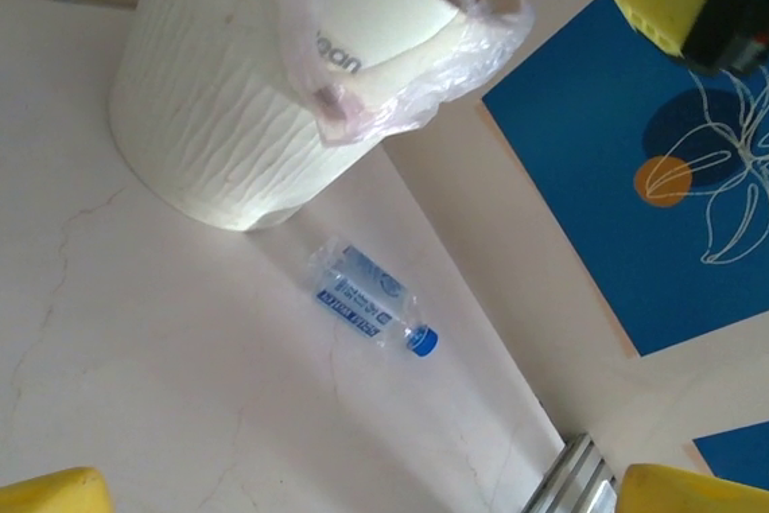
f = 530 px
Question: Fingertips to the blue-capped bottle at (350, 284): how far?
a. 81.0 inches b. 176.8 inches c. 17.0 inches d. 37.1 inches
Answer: c. 17.0 inches

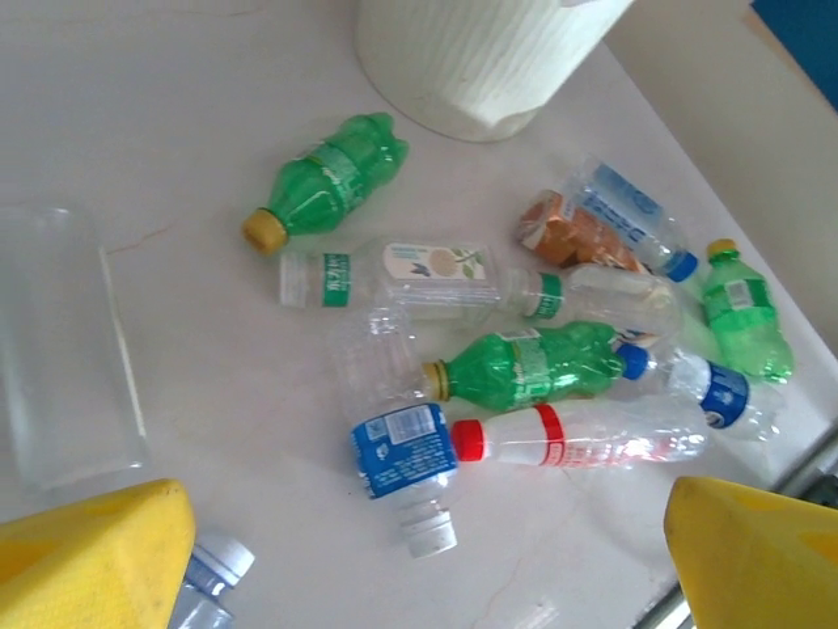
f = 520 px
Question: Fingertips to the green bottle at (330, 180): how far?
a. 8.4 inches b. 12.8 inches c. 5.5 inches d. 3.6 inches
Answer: b. 12.8 inches

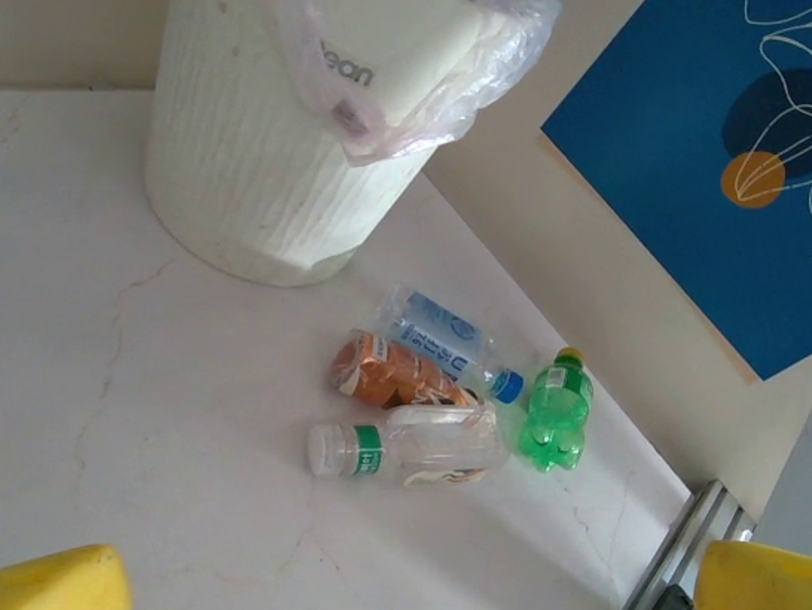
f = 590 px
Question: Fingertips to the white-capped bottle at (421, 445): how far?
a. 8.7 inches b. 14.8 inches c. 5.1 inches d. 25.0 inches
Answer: b. 14.8 inches

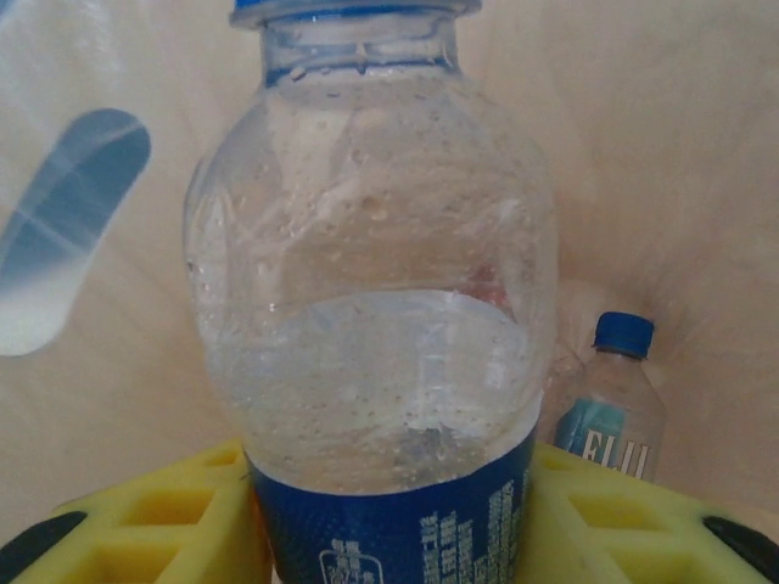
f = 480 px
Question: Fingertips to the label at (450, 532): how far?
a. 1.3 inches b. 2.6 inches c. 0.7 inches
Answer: a. 1.3 inches

